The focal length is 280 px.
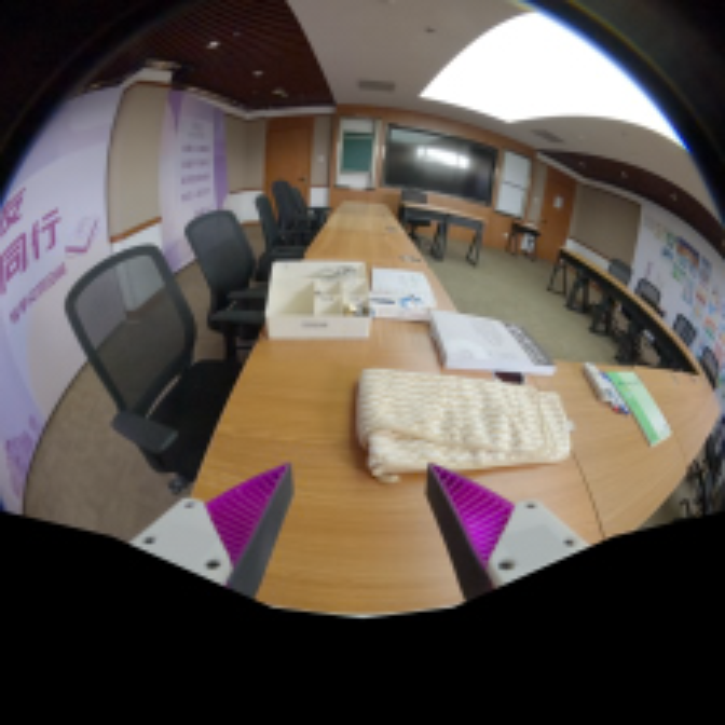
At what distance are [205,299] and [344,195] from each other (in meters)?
3.81

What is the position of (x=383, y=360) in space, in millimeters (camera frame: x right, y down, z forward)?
(40, -1, 546)

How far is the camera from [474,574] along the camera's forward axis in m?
0.07

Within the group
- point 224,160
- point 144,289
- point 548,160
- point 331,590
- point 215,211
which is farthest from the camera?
point 548,160

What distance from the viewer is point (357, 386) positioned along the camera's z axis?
18.95 inches

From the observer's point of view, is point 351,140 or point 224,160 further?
point 351,140

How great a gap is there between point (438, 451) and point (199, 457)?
647 mm

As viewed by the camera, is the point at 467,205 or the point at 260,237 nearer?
the point at 260,237

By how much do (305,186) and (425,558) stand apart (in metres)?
6.00

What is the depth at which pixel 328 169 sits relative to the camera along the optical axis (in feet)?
15.13

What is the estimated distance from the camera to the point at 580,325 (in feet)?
9.14

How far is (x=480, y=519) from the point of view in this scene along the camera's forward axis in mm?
89

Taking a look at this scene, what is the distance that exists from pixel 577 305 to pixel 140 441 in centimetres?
479.1

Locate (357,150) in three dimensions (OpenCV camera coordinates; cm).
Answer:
(-10.1, -404.1, 431.1)

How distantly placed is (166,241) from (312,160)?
3497 mm

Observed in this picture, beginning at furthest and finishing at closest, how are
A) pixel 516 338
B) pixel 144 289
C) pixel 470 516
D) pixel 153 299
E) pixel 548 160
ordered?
1. pixel 548 160
2. pixel 153 299
3. pixel 144 289
4. pixel 516 338
5. pixel 470 516

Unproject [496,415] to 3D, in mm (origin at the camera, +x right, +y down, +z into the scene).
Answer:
(212, 86, 409)

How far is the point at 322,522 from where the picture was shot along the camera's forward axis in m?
0.29

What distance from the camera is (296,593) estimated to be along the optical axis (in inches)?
8.33

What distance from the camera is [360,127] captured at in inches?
157.35

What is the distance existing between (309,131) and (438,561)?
6.15 m

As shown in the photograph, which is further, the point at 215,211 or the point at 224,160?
the point at 224,160

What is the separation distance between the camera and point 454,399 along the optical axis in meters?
0.44
